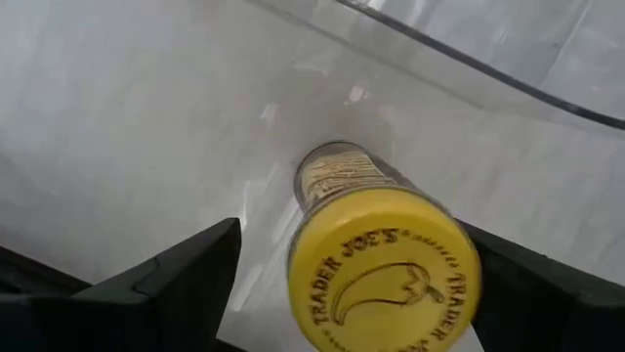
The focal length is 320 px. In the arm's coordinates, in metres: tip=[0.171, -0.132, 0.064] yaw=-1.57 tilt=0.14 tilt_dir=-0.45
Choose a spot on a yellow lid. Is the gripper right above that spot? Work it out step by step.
Yellow lid: at (385, 265)
Spot straight below the gripper: (343, 234)
Offset right in the picture ~ 0.005 m
Offset up in the picture ~ 0.006 m (measured parallel to the ground, though from here the point appears below the landing spot)
Picture right, in the arm's axes = (cos(yaw), sin(yaw)) = (cos(-1.57), sin(-1.57)) = (0.001, -1.000)
Picture up, in the arm's axes = (-sin(yaw), cos(yaw)) = (1.000, 0.001)
Move = offset right * picture right + offset up * picture up = 0.005 * (0.001, -1.000) + 0.006 * (1.000, 0.001) = (0.006, -0.005) m
Goal = tip + move = (0.171, -0.132) + (0.006, -0.005) = (0.177, -0.137) m
Length of the move = sqrt(0.006**2 + (-0.005)**2) = 0.008 m
Lined up (within 0.02 m)? 0.008 < 0.02, so yes
